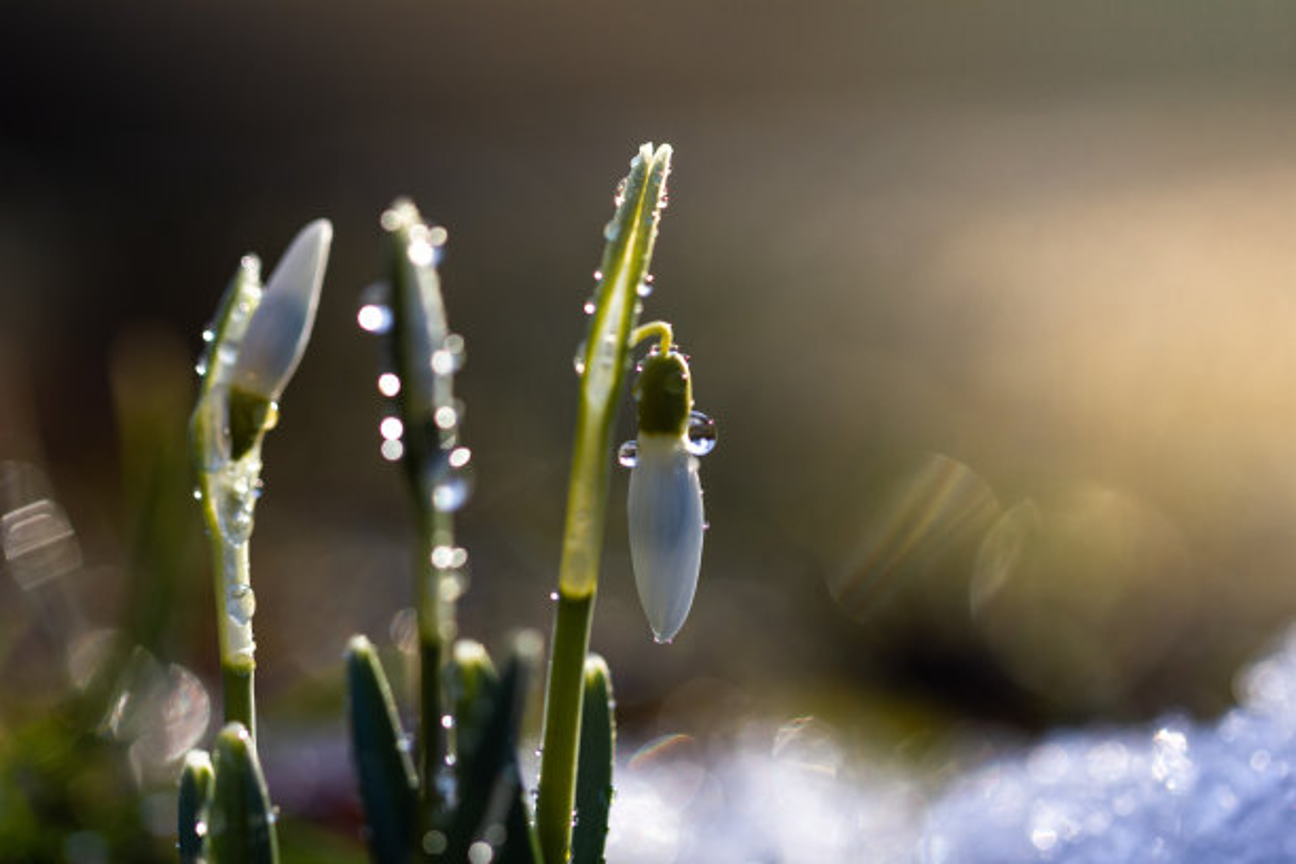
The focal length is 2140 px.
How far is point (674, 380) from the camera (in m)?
0.198
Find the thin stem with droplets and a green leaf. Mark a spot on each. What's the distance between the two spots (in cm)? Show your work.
Thin stem with droplets: pixel (229, 494), depth ≈ 19.8 cm
Green leaf: pixel (473, 695), depth ≈ 19.3 cm
Gap across the image ≈ 2.9 cm
Depth gap = 19.8 - 19.3 = 0.5 cm
Straight-line distance = √(gap across the image² + depth gap²) = √(2.9² + 0.5²) = 2.9 cm
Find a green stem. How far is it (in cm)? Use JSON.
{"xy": [430, 659], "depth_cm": 17.4}
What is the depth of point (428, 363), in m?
0.169
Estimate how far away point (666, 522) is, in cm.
19.9
